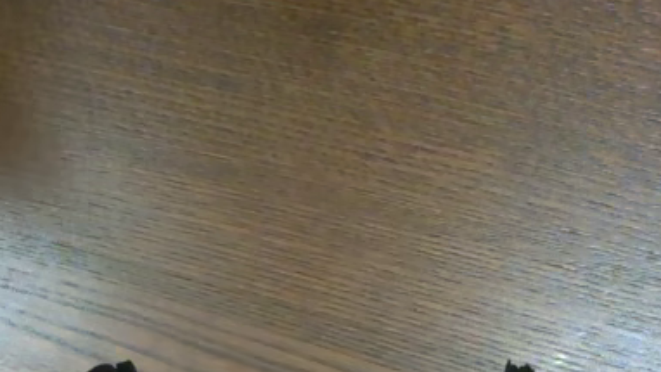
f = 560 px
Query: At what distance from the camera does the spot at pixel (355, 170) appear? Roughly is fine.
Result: The spot at pixel (355, 170) sits about 16 cm away.
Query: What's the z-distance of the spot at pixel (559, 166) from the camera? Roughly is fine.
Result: Close to 15 cm.
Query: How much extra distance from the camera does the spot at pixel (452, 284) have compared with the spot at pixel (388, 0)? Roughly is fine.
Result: Just about 2 cm.
